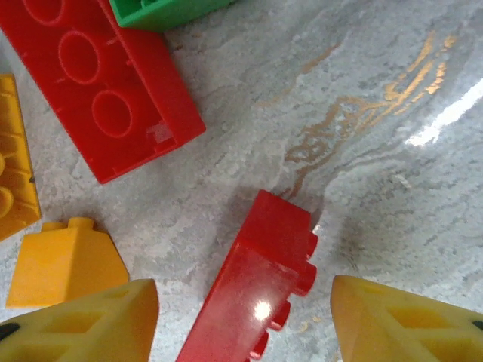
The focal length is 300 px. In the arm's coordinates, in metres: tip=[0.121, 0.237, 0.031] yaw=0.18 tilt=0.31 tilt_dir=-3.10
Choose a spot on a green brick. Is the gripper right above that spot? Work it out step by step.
Green brick: at (156, 15)
Where the gripper would land: (245, 292)
Offset right in the image ≈ -0.020 m
Offset up in the image ≈ 0.079 m
Image right, in the arm's axes = (cos(yaw), sin(yaw)) = (cos(0.18), sin(0.18)) = (0.984, 0.179)
Image up, in the arm's axes = (-sin(yaw), cos(yaw)) = (-0.179, 0.984)
Move = offset right × image right + offset up × image up = -0.020 × (0.984, 0.179) + 0.079 × (-0.179, 0.984) = (-0.034, 0.074) m
Goal = tip + move = (0.121, 0.237) + (-0.034, 0.074) = (0.087, 0.311) m
Distance to move = √((-0.034)² + 0.074²) = 0.081 m
Lined up (within 0.02 m)? 0.081 ≥ 0.02, so no
